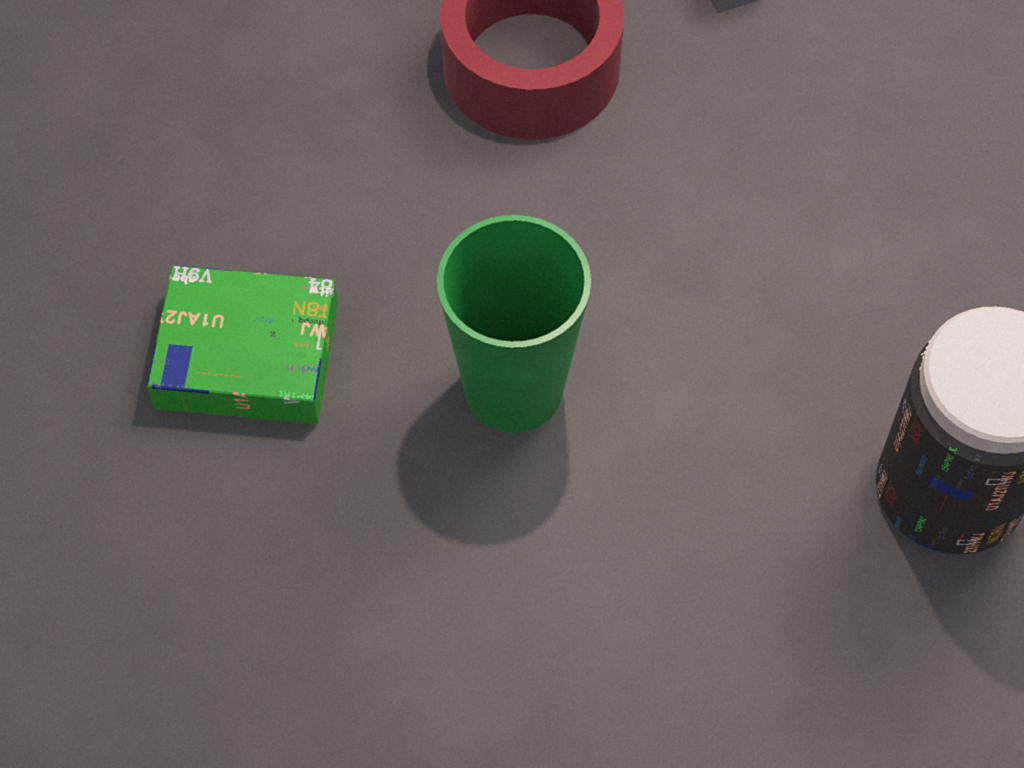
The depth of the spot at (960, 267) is 43.8 inches.
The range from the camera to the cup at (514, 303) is 41.4 inches.
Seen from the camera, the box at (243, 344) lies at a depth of 41.7 inches.
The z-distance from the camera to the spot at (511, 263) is 40.3 inches.
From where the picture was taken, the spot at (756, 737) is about 38.9 inches away.
